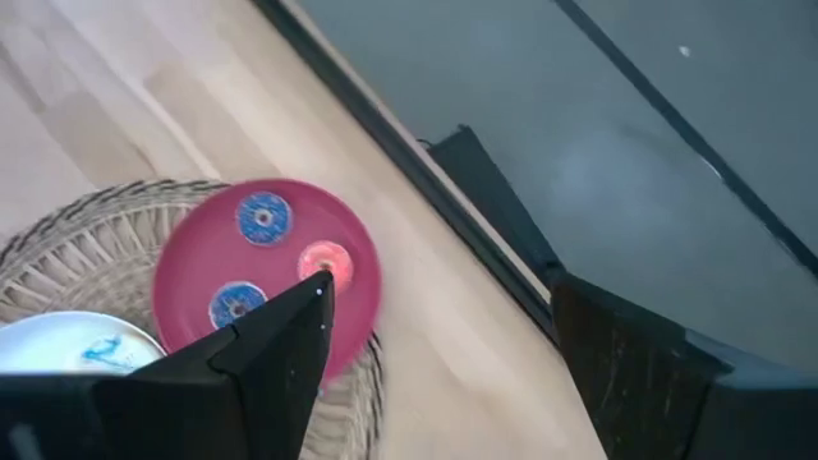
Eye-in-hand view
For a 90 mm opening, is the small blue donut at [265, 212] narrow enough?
yes
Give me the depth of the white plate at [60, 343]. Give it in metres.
0.340 m
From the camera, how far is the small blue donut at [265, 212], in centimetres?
39.0 cm
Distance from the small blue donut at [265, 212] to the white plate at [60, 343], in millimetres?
194 mm
